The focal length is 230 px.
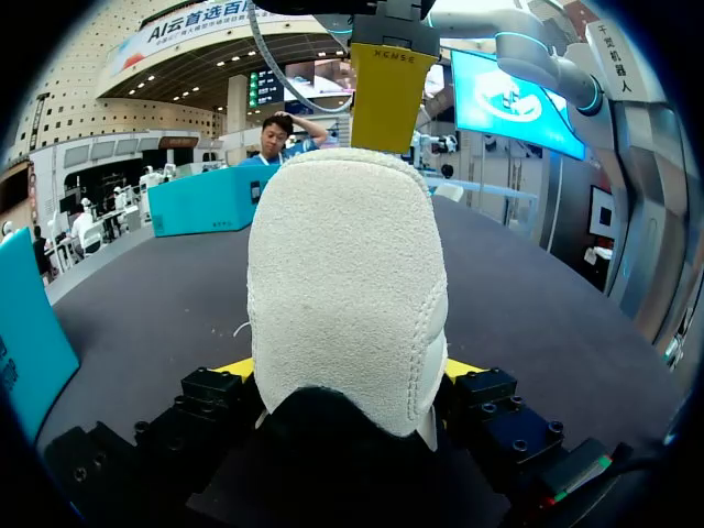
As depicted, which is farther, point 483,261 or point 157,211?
point 157,211

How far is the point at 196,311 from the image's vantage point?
193mm

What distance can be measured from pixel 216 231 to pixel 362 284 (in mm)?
521

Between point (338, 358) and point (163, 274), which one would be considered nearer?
point (338, 358)

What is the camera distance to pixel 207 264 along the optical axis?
0.298m

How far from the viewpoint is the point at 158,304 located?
19.9 centimetres

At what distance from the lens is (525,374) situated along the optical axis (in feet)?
0.391

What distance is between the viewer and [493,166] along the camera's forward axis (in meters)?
3.321

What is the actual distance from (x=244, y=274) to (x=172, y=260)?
188mm

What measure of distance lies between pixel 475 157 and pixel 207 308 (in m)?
5.100

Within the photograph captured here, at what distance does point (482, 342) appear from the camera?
157 millimetres

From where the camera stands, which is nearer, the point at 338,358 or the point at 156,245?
the point at 338,358

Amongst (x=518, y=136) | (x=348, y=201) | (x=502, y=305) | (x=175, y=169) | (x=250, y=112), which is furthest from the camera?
(x=250, y=112)

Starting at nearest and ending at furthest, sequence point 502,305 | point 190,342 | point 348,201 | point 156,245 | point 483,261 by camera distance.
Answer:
1. point 348,201
2. point 190,342
3. point 502,305
4. point 483,261
5. point 156,245

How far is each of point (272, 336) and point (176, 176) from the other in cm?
648.4

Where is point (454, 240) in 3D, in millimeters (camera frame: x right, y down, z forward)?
(188, -52, 386)

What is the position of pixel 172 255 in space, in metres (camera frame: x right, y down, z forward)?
(-0.327, -0.025, 0.337)

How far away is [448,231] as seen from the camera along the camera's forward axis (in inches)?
17.33

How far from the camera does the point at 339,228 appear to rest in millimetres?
55

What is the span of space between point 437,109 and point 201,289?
20.748ft

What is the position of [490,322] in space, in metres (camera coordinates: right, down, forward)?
(0.125, 0.048, 0.177)

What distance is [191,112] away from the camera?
14.762 ft
